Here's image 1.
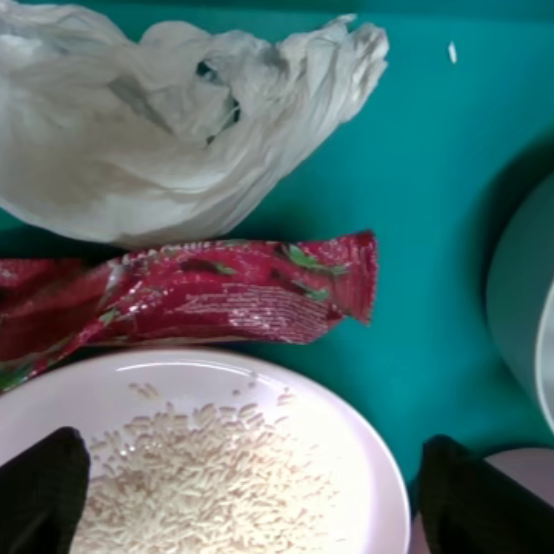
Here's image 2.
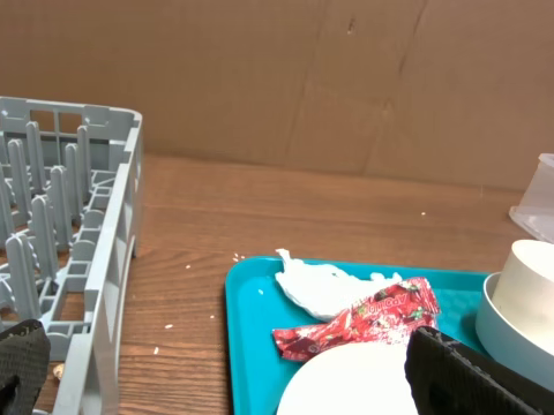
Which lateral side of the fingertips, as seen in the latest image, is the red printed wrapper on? right
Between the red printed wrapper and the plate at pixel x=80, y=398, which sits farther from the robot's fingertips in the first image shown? plate
